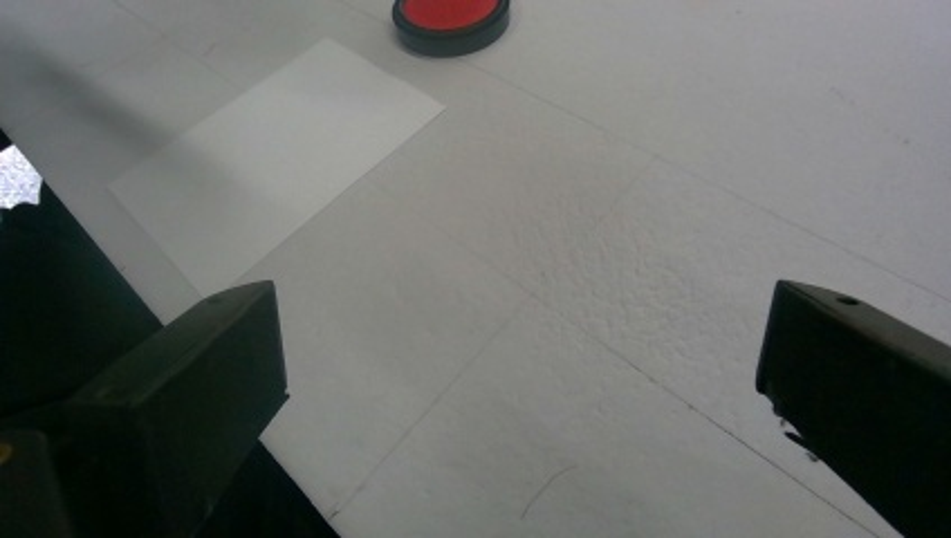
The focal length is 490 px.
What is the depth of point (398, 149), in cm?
24.2
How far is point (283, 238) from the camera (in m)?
0.22
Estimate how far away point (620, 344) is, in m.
0.18
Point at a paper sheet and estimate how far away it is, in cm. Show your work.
Location: (281, 158)
Edge pixels: (155, 246), (379, 70)
Size in the image = √((379 − 155)² + (246 − 70)²) = 285 px
Physical size ≈ 14.7 cm
Depth = focal length × physical size / size in the image = 490 × 14.7 / 285 = 25.3 cm
